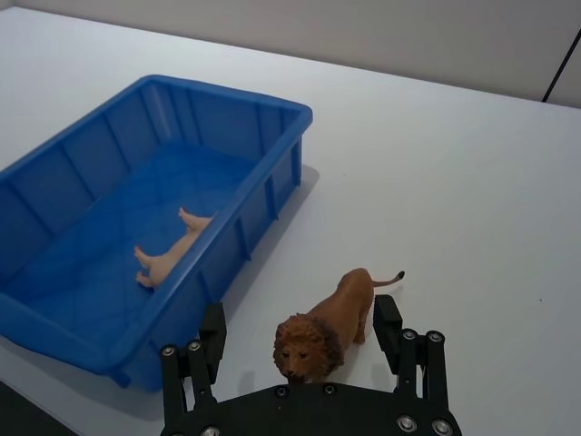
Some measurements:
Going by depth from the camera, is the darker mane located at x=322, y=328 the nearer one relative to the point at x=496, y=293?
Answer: yes
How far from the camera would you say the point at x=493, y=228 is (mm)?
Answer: Close to 296 millimeters.
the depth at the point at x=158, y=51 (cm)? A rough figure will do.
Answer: 56 centimeters.
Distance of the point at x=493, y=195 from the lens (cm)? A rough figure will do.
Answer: 32 centimeters from the camera.
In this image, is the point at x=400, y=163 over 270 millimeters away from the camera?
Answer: yes
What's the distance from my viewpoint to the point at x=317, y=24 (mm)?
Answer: Estimated at 493 millimeters.
